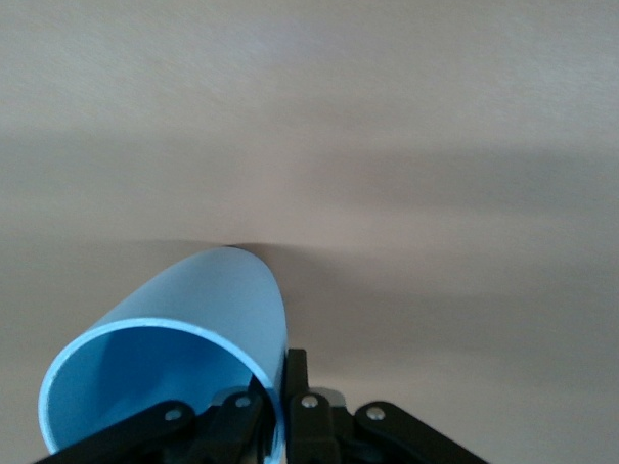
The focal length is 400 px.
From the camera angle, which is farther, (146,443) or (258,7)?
(258,7)

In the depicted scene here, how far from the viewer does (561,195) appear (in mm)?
204

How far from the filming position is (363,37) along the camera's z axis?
0.187 meters

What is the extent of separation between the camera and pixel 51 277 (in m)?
0.235

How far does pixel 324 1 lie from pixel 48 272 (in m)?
0.215

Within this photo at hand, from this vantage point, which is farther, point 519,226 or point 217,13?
point 519,226

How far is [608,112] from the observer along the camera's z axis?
0.625 feet

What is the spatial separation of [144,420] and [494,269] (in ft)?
0.610

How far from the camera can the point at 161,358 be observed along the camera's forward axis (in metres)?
0.187

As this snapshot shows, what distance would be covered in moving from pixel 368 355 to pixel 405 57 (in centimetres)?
16.6

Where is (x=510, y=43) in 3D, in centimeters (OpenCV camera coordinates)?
(9.5, -8.9, 18.4)

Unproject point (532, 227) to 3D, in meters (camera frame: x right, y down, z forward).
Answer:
(0.119, -0.002, 0.209)

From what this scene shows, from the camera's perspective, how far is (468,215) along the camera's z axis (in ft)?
0.687

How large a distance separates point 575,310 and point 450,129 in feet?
0.417

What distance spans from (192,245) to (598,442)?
27.7cm

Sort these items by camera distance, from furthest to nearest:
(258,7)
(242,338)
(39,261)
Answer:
(39,261)
(258,7)
(242,338)

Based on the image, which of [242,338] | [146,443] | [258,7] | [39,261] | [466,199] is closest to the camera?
[146,443]

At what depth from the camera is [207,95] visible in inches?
7.85

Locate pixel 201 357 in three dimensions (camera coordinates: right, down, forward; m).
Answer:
(-0.056, 0.065, 0.206)

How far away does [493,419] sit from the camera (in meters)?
0.246

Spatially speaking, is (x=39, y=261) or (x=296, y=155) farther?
(x=39, y=261)

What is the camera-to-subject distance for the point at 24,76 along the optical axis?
0.202 meters

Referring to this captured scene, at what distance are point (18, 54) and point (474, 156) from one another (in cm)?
23.7
